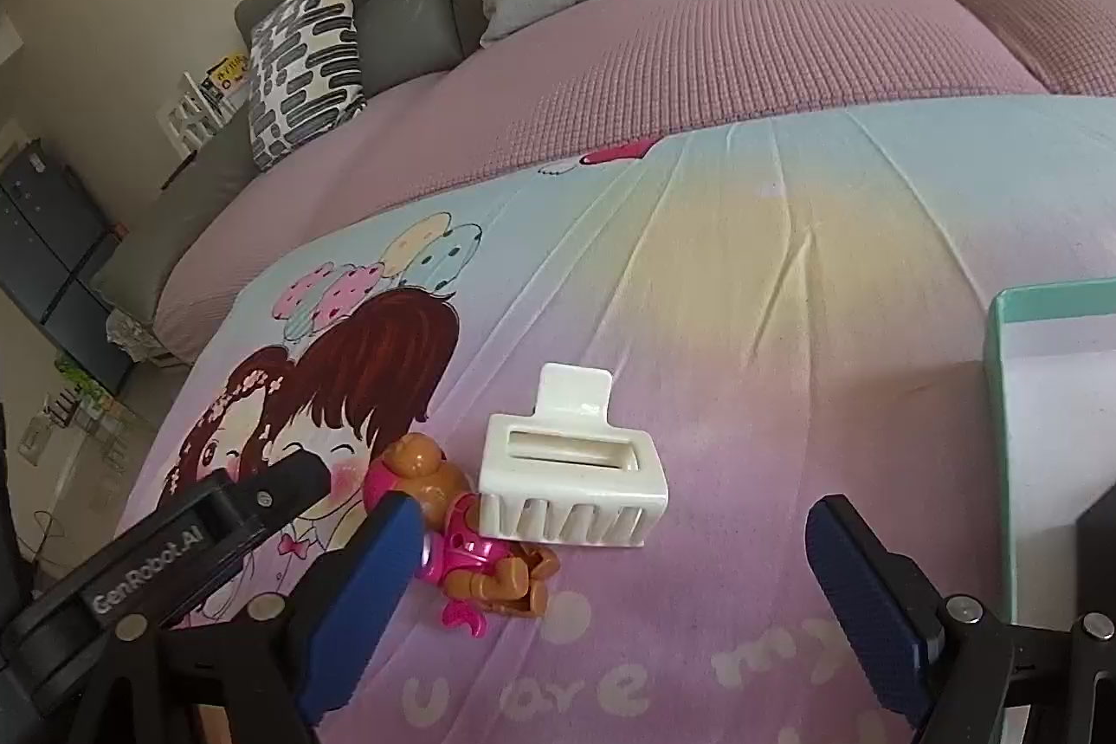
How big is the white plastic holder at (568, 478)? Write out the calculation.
Actual size ≈ 4.9 cm
Edge pixels: (485, 445), (661, 466)
Apparent size = √((661 − 485)² + (466 − 445)²) = 177 px
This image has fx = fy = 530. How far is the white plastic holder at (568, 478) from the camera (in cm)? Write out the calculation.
Distance = focal length × actual size / apparent size = 530 × 4.9 / 177 = 14.7 cm
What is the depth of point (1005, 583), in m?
0.08
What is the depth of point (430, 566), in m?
0.15
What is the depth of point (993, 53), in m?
0.27
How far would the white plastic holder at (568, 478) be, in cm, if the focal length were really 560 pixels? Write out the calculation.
Distance = focal length × actual size / apparent size = 560 × 4.9 / 177 = 15.5 cm
